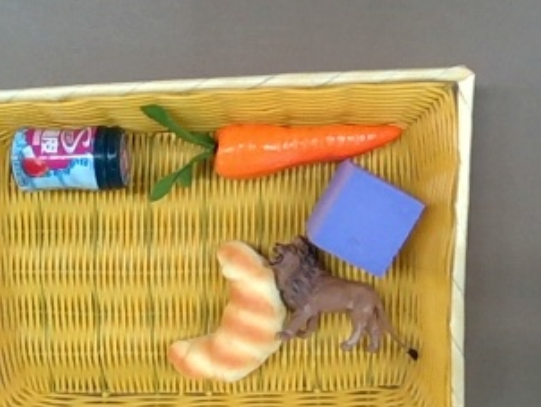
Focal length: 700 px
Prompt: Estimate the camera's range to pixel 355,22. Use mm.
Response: Approximately 531 mm

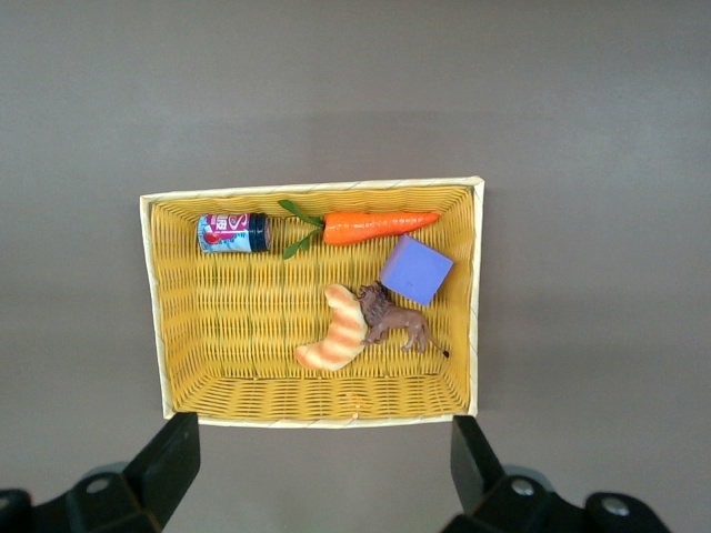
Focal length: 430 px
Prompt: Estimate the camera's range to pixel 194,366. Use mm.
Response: Approximately 562 mm

